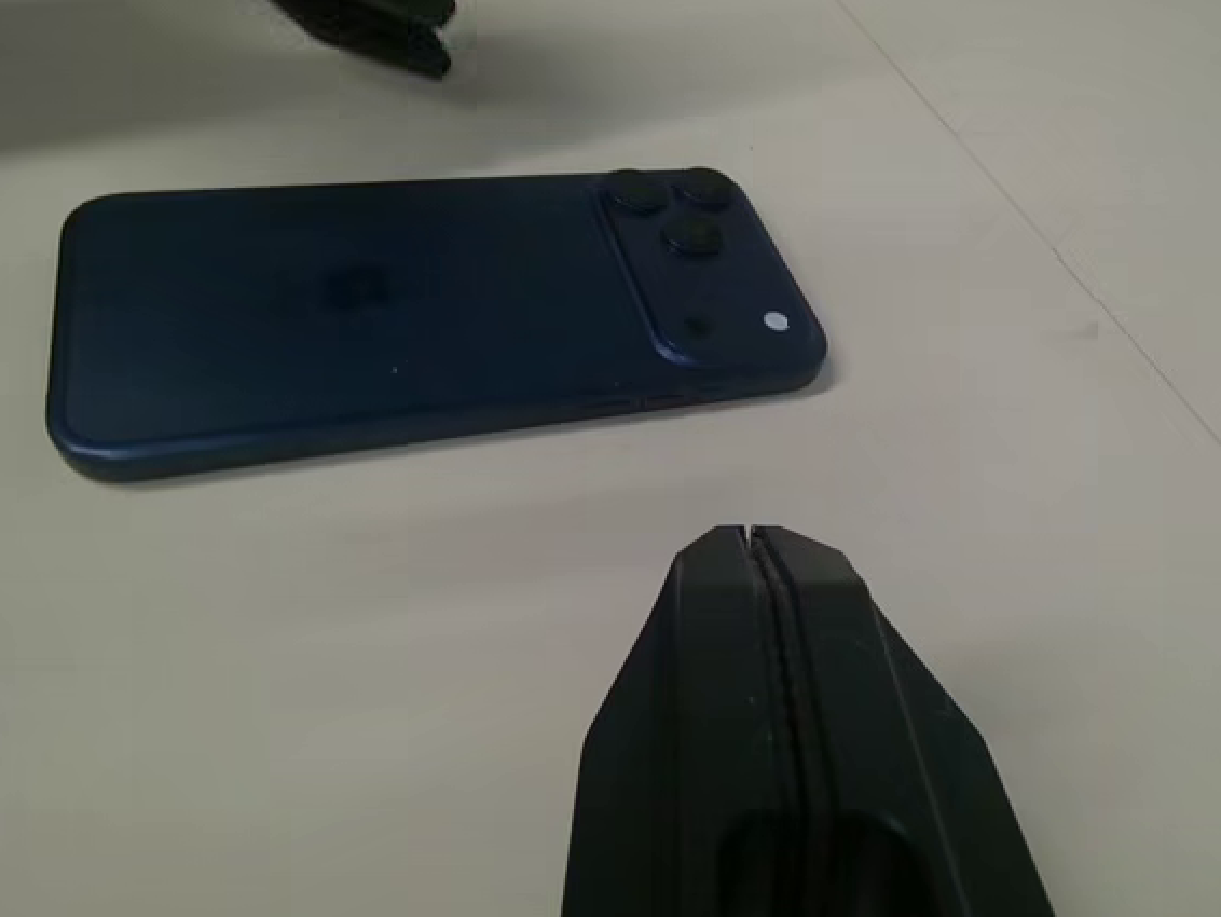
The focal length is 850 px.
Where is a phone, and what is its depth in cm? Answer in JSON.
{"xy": [287, 316], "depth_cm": 17.7}
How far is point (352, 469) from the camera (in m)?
0.165
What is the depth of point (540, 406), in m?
0.176
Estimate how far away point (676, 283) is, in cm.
20.0
